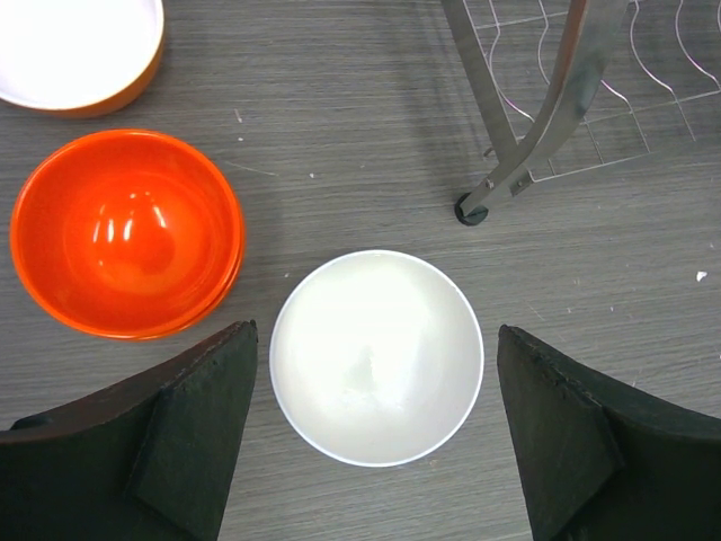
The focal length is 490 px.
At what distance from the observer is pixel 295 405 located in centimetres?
26.0

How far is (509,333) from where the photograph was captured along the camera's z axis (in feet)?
0.43

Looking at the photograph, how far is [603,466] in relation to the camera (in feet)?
0.24

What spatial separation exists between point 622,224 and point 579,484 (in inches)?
13.06

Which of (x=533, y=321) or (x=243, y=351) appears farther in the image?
(x=533, y=321)

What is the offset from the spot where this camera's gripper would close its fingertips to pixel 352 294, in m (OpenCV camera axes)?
(-0.010, -0.004, 0.149)

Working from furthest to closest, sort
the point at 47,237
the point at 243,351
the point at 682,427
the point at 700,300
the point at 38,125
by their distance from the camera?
the point at 700,300
the point at 38,125
the point at 47,237
the point at 243,351
the point at 682,427

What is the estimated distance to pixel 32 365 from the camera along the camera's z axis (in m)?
0.31

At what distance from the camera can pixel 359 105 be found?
358 mm

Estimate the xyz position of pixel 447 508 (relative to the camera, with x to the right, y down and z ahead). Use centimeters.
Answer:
(5.8, 15.7, 31.6)

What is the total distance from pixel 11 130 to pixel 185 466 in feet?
1.08

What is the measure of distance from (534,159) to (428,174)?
0.384 ft

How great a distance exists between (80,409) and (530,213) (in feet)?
1.09

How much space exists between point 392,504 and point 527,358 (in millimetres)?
239

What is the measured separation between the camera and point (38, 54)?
0.30 meters

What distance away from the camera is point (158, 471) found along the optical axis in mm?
85

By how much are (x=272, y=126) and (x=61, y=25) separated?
13.5cm

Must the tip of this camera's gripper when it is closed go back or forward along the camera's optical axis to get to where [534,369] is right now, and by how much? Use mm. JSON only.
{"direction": "back", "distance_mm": 41}

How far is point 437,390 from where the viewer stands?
28.4 centimetres

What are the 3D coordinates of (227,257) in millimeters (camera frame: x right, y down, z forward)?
(-73, -7, 272)

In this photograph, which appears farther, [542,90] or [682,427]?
[542,90]

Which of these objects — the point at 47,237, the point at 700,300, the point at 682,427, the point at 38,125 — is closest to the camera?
the point at 682,427

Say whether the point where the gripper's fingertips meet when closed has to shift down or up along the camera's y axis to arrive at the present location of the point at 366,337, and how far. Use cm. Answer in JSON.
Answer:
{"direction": "down", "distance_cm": 2.4}

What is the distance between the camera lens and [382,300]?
0.996 feet

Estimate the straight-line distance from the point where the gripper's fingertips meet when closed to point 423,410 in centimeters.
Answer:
15.0

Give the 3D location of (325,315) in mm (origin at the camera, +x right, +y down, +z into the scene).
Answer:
(-21, 27, 294)

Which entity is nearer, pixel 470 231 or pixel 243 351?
pixel 243 351
